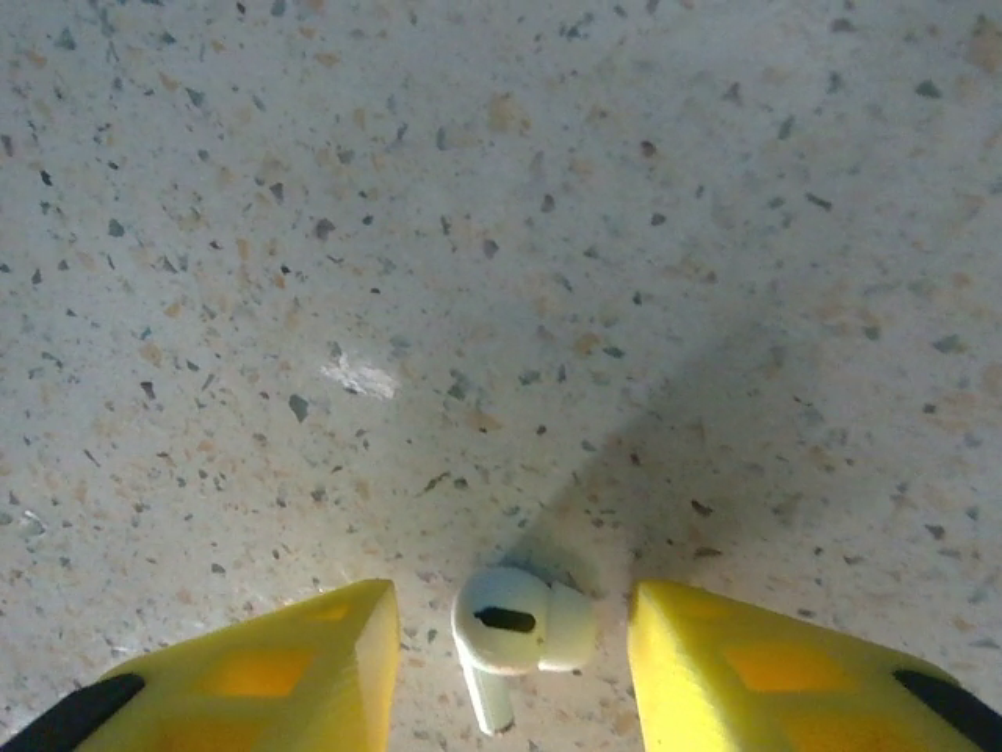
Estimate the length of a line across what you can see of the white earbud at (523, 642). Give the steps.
Real size: about 2.2 cm
Edges: (461, 661), (595, 622)
Size in pixels = sqrt((595 - 461)^2 + (661 - 622)^2) = 140 px
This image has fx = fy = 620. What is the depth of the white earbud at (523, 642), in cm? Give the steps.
Depth = focal length * real size / size in pixels = 620 * 2.2 / 140 = 9.7 cm
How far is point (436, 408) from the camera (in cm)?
9.3
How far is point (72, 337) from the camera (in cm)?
10.3
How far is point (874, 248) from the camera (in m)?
0.07
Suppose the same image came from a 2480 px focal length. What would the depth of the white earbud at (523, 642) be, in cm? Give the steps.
Depth = focal length * real size / size in pixels = 2480 * 2.2 / 140 = 39.0 cm
